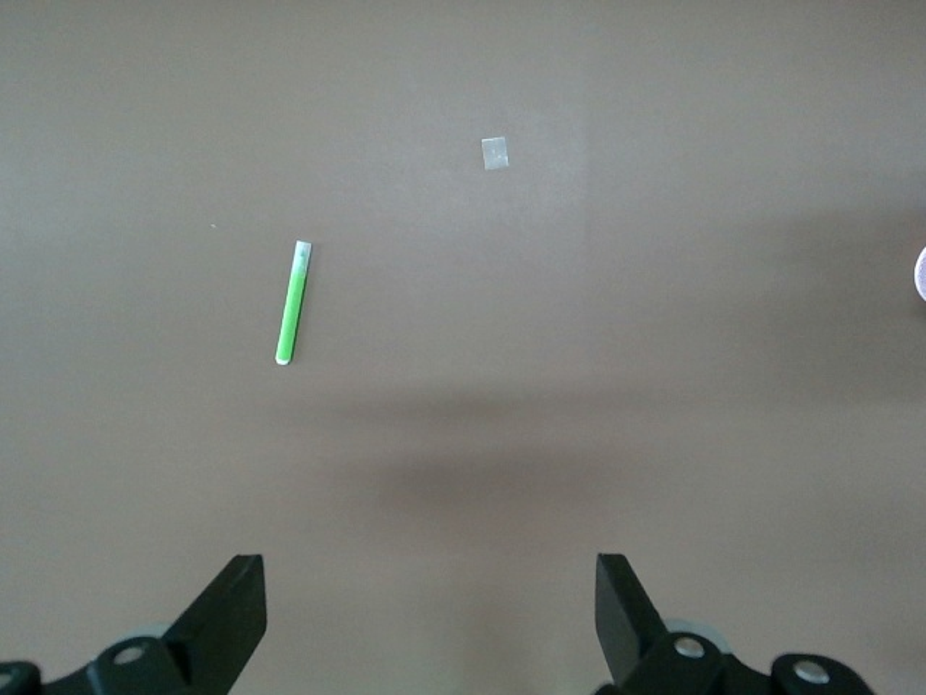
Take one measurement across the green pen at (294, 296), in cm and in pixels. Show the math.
True size ≈ 13.2 cm
Opposite edges: (282, 364), (304, 242)
Size in pixels = √((304 - 282)² + (364 - 242)²) = 124 px
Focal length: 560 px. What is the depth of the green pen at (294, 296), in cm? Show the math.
Distance = focal length × true size / size in pixels = 560 × 13.2 / 124 = 59.6 cm
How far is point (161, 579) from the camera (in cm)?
65.0
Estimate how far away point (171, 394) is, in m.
0.61
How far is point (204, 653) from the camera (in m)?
0.12
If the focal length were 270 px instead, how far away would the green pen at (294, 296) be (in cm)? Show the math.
Distance = focal length × true size / size in pixels = 270 × 13.2 / 124 = 28.7 cm
